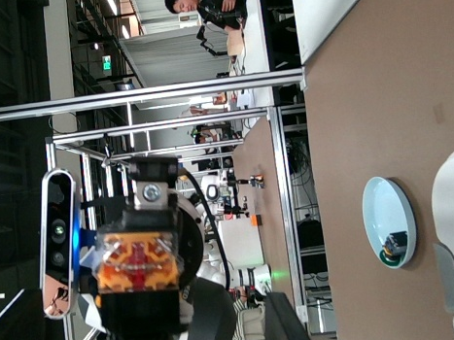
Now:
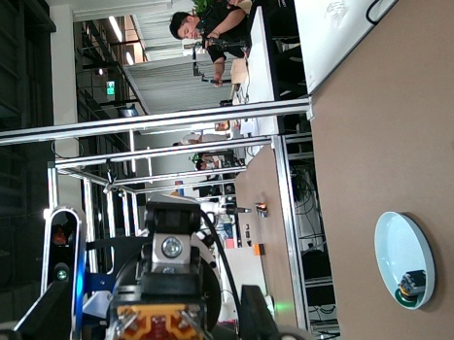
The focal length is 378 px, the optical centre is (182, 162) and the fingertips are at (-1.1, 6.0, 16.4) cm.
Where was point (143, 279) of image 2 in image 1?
[125, 215]
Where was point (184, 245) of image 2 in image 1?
[162, 190]
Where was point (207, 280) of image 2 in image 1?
[189, 229]
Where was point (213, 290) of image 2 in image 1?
[195, 240]
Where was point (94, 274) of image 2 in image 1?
[89, 230]
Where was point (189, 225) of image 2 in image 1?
[167, 175]
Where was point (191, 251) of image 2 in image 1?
[169, 196]
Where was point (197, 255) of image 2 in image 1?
[176, 200]
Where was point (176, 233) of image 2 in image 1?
[155, 181]
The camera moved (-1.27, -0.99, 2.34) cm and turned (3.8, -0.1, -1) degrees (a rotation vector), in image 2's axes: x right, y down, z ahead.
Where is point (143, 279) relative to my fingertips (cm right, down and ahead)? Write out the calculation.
Match in image 1: (125, 215)
Lens distortion: small
Corrected for the turn = (125, 215) rotated by (-3.8, 0.1, 1) degrees = (124, 240)
Parallax in y = 240 - 279 = -39 px
Pixels from centre = 240 - 162 = 78 px
Depth = (focal length * move down - pixels from centre * move ahead) / parallax = (378 * (-0.99) - 78 * 2.34) / (-39) = (-374.22 - 182.52) / (-39) = -556.74 / (-39) = 14.3 cm
Right of the camera = (x - centre x) * depth / focal length = (143 - 182) * 14.3 / 378 = -1.5 cm
Down from the camera = (y - centre y) * depth / focal length = (279 - 162) * 14.3 / 378 = 4.4 cm
From the fingertips = (right, down, depth) - fingertips = (-1.5, 4.4, 14.3) - (-1.1, 6.0, 16.4) = (-0.4, -1.6, -2.1) cm
Would the fingertips close on that exact spot? maybe
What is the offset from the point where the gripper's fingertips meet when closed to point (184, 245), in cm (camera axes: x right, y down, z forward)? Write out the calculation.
Match in image 1: (162, 190)
Lens distortion: small
Corrected for the turn = (162, 190) rotated by (-3.8, 0.1, 1) degrees = (162, 215)
Parallax in y = 215 - 245 = -30 px
Pixels from centre = 215 - 162 = 53 px
Depth = (focal length * move down - pixels from centre * move ahead) / parallax = (378 * (-0.99) - 53 * 2.34) / (-30) = (-374.22 - 124.02) / (-30) = -498.24 / (-30) = 16.6 cm
Right of the camera = (x - centre x) * depth / focal length = (184 - 182) * 16.6 / 378 = 0.1 cm
Down from the camera = (y - centre y) * depth / focal length = (245 - 162) * 16.6 / 378 = 3.6 cm
From the fingertips = (right, down, depth) - fingertips = (0.1, 3.6, 16.6) - (-1.1, 6.0, 16.4) = (1.2, -2.4, 0.2) cm
Would the fingertips close on that exact spot? no
